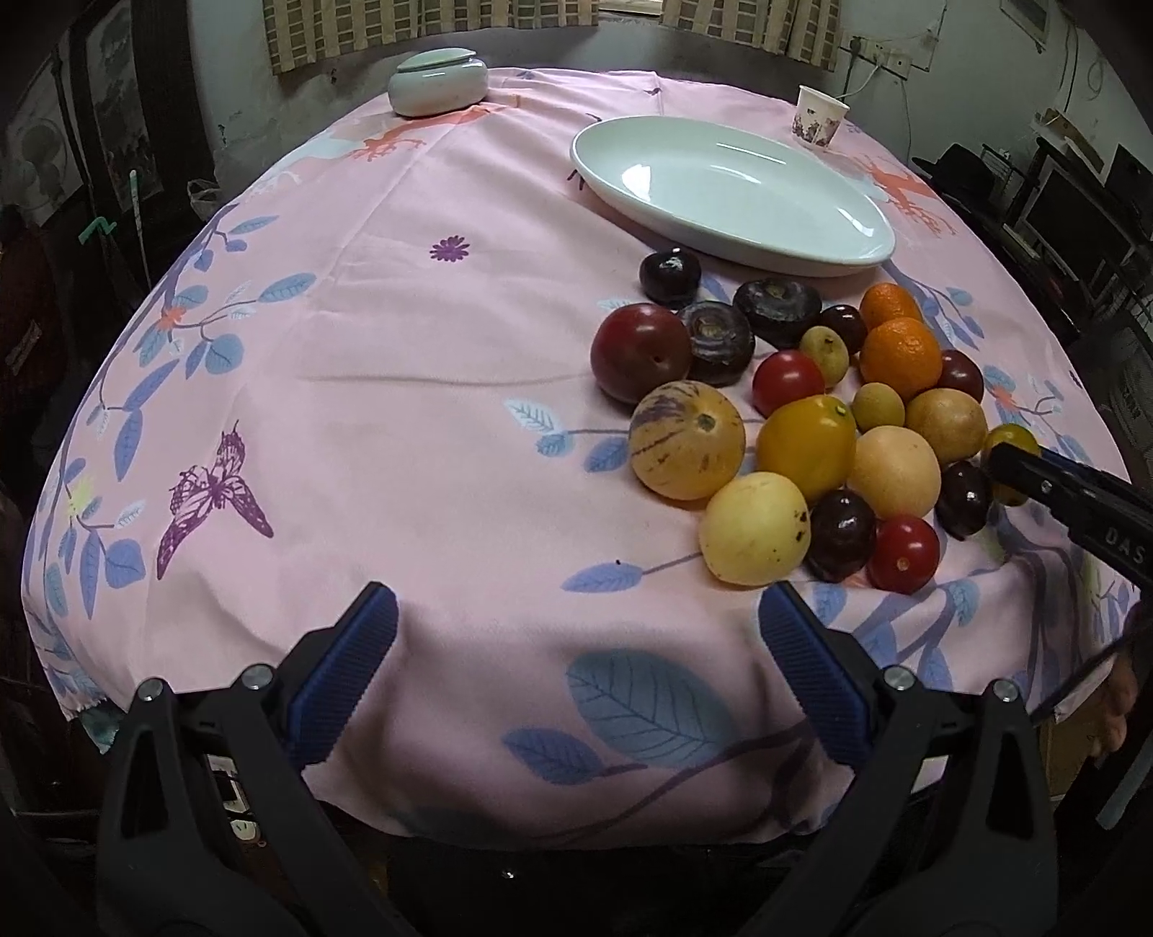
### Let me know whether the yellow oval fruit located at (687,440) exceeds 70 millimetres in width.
No.

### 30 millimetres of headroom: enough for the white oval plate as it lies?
No.

